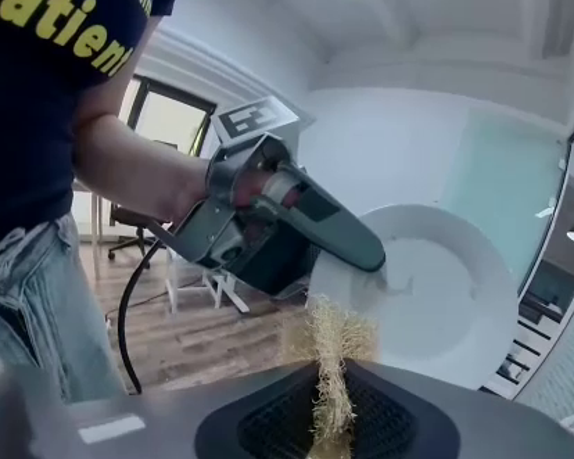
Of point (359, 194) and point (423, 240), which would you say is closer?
point (423, 240)

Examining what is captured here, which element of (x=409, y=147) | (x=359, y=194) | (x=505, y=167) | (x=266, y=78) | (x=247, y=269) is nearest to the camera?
(x=247, y=269)

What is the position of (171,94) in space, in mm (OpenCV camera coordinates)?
(-1419, -1587, 2256)

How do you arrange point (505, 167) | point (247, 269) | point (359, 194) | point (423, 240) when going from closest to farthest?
1. point (423, 240)
2. point (247, 269)
3. point (505, 167)
4. point (359, 194)

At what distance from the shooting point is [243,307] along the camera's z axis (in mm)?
1678

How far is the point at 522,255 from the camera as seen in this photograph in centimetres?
95.1

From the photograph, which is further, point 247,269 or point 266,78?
point 266,78

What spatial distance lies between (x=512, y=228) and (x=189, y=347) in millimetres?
2467

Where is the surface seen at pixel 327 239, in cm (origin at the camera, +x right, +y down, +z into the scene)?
(2.8, 0.7, 14.5)

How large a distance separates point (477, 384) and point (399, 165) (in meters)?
2.10

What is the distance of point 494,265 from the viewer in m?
0.10

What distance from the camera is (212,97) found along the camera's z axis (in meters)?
2.37

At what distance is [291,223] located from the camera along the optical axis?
0.511ft

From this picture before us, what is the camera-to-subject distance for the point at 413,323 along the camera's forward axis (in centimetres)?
11.8

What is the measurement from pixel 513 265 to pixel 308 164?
8.119ft

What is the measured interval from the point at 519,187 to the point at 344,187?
5.505 ft

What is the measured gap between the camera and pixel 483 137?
123.7 cm

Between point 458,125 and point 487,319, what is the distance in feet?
7.05

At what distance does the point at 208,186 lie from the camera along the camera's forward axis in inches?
6.47

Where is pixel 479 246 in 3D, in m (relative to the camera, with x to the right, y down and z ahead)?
(0.140, 0.008, 0.113)

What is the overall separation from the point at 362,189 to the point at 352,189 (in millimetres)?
121

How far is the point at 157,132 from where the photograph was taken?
94.08 inches
